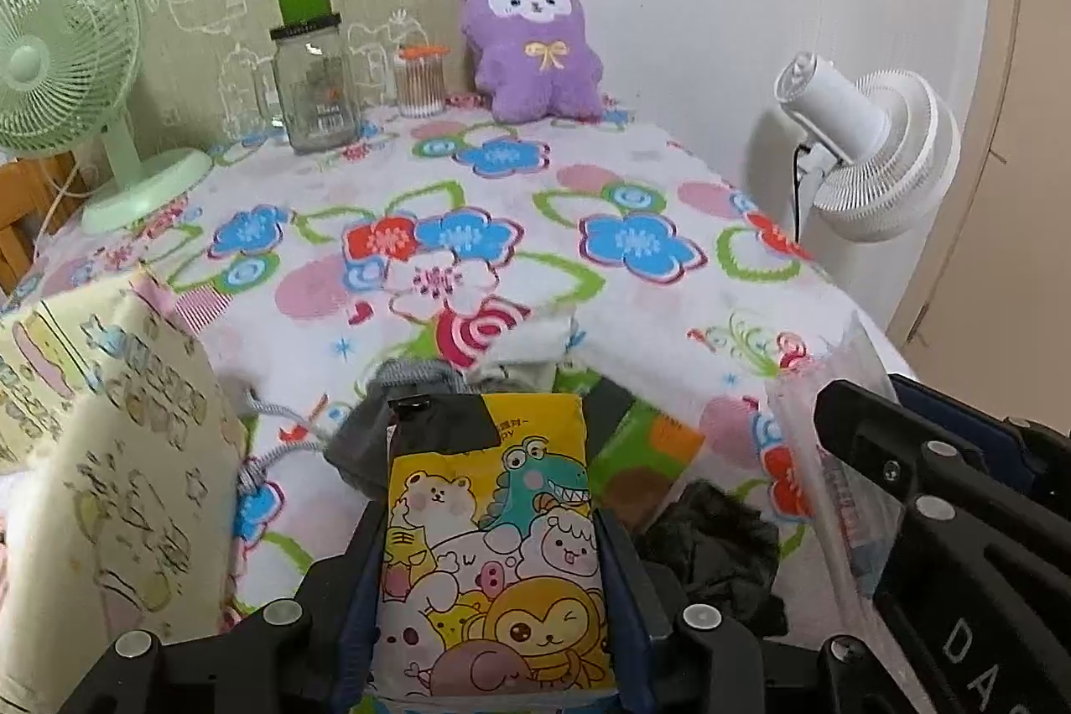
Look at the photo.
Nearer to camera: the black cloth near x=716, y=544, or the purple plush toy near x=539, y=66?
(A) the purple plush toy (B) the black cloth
(B) the black cloth
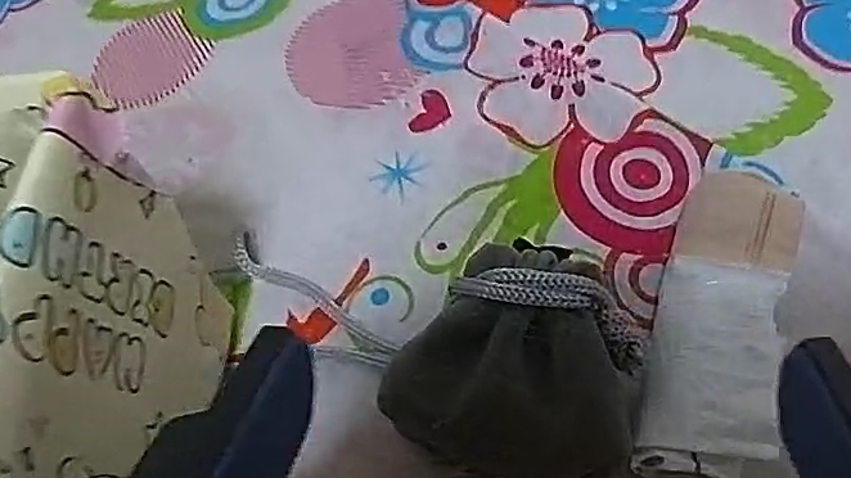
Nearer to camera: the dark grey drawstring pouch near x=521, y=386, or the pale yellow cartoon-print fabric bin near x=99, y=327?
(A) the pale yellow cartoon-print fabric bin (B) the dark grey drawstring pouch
(A) the pale yellow cartoon-print fabric bin
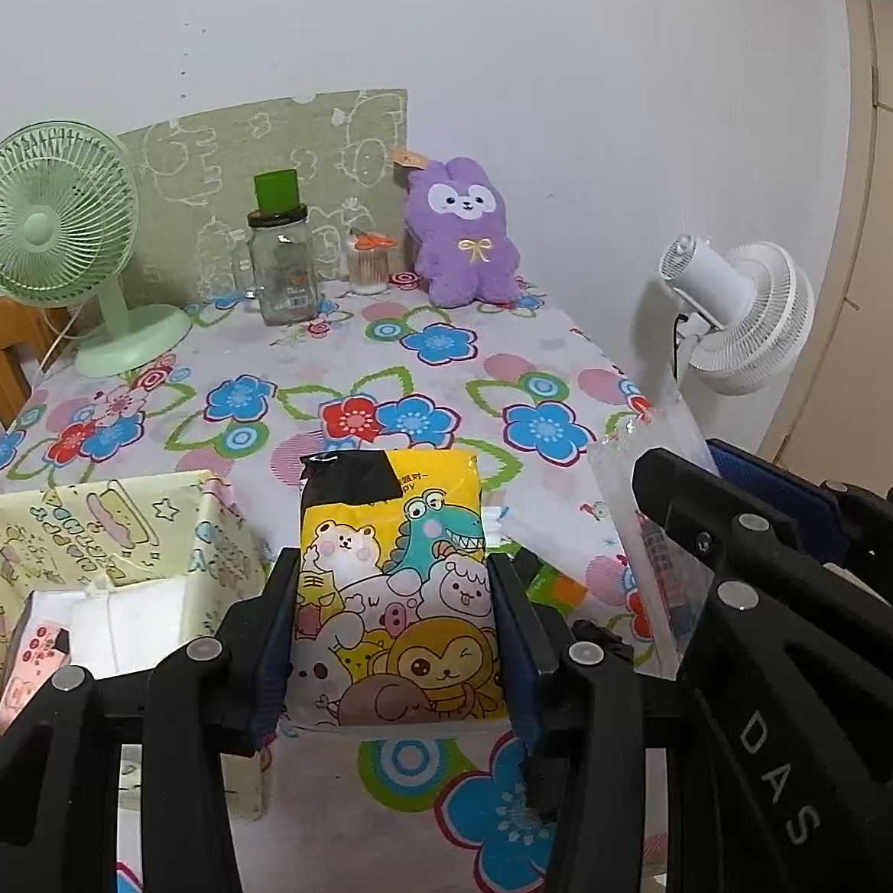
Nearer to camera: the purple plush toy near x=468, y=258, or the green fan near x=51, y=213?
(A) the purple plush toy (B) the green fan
(B) the green fan
